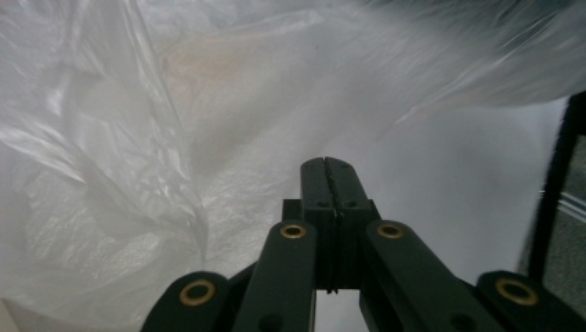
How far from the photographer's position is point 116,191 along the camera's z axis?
0.635 feet

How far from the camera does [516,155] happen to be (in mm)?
232

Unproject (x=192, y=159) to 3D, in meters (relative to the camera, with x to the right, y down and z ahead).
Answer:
(-0.072, -0.005, 0.214)

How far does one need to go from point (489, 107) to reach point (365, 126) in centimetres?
11.9

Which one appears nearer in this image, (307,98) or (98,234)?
(98,234)

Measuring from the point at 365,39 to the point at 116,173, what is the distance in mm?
269

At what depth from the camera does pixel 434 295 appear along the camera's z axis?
53 millimetres

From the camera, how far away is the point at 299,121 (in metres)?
0.241

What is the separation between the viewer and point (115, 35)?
0.969ft

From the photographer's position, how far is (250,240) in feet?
0.588

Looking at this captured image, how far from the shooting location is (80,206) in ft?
0.612

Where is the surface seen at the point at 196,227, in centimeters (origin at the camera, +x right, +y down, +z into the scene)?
(-5.9, 3.7, 18.3)

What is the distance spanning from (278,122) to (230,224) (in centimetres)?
9.3

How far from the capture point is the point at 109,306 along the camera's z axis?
0.502ft

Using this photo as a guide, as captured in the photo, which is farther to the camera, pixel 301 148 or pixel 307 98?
pixel 307 98

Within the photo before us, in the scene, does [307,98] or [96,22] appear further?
[96,22]

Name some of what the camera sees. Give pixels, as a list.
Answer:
- crinkled film [123, 180]

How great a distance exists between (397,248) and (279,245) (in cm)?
2.6
